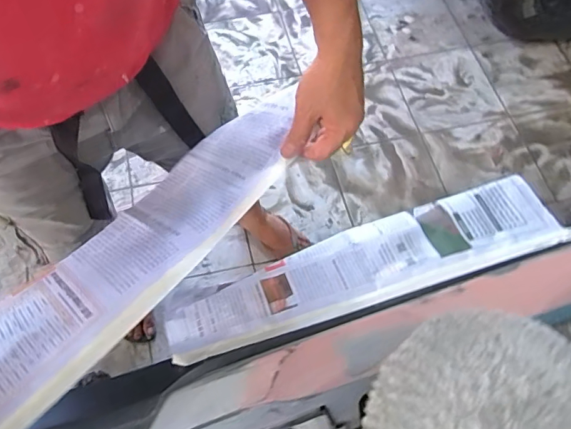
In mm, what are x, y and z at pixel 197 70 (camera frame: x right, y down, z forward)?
(-119, -193, 596)

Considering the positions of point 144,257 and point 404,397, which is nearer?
point 404,397

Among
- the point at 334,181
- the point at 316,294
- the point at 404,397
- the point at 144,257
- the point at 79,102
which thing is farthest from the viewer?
the point at 334,181

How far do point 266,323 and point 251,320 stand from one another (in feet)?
0.06

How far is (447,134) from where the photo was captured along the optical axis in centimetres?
153.6

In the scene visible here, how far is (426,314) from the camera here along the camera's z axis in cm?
56.8

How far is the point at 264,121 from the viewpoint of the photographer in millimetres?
562

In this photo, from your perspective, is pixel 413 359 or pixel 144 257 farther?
pixel 144 257

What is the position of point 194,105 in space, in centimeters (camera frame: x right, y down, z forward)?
(-12.9, -15.3, 62.7)

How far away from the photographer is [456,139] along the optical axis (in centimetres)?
154.2

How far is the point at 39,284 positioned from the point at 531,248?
0.62 metres

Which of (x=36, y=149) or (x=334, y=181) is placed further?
(x=334, y=181)

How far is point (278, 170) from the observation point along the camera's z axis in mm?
524

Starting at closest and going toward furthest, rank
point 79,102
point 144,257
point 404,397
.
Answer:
point 404,397
point 79,102
point 144,257

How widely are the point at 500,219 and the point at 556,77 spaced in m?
1.25

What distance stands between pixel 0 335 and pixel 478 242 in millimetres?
589

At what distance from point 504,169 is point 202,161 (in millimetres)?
1211

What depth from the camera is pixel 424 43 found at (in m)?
1.66

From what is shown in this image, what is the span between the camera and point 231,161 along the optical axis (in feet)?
1.82

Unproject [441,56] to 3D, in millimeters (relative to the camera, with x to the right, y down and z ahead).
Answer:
(539, -557, 1642)

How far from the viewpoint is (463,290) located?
0.59m

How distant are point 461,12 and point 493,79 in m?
0.31

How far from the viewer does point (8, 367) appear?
1.340 feet
